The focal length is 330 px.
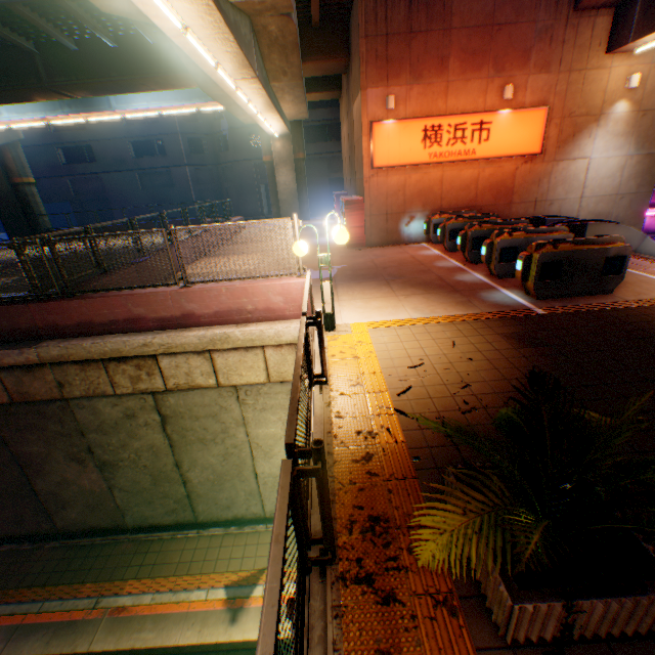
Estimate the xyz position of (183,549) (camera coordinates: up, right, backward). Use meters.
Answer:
(-6.18, -4.01, -9.13)

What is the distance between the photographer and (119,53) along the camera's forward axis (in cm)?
1438

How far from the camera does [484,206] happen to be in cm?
1396

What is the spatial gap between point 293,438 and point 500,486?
1.36m

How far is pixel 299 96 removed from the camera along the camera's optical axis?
1647cm

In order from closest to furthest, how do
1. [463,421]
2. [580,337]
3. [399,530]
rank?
[399,530] → [463,421] → [580,337]

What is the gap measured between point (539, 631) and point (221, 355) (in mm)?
6583

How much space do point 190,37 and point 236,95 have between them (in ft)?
19.5

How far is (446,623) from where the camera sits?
7.18 ft

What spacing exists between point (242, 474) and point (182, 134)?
3706 centimetres

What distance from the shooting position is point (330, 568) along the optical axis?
258cm

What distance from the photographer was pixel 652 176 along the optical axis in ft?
44.8

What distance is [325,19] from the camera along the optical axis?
14078mm

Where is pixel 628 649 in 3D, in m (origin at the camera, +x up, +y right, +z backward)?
(-1.98, 1.86, -2.02)

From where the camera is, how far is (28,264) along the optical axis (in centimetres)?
669

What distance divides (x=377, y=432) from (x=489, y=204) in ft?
44.4

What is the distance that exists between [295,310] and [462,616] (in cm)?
570

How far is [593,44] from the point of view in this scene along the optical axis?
11820mm

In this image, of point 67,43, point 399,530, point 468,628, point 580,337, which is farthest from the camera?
point 67,43

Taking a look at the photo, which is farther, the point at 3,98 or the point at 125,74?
the point at 3,98

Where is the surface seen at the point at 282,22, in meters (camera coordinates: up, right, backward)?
(10.05, -1.46, -10.77)

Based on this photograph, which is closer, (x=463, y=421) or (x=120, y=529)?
(x=463, y=421)
